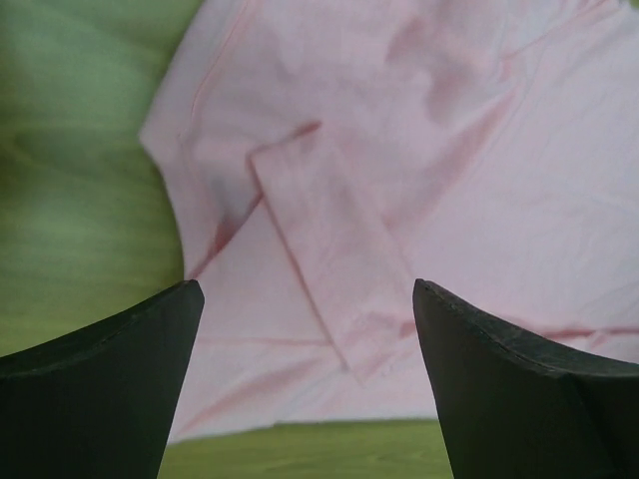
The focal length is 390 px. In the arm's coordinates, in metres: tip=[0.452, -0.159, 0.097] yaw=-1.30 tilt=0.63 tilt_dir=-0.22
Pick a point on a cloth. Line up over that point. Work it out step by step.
Cloth: at (349, 150)
Spot straight below the gripper: (266, 229)
Gap right in the picture ~ 0.048 m
Gap up in the picture ~ 0.043 m
Picture right, in the arm's axes = (cos(yaw), sin(yaw)) = (cos(-1.30), sin(-1.30)) = (0.267, -0.964)
Picture up, in the arm's axes = (-sin(yaw), cos(yaw)) = (0.964, 0.267)
Move = gap right * picture right + gap up * picture up = 0.048 * (0.267, -0.964) + 0.043 * (0.964, 0.267) = (0.054, -0.035) m
Goal = tip + move = (0.452, -0.159) + (0.054, -0.035) = (0.506, -0.194) m
Distance to move = sqrt(0.054**2 + (-0.035)**2) = 0.064 m
Already lined up (within 0.02 m)? 0.064 >= 0.02, so no
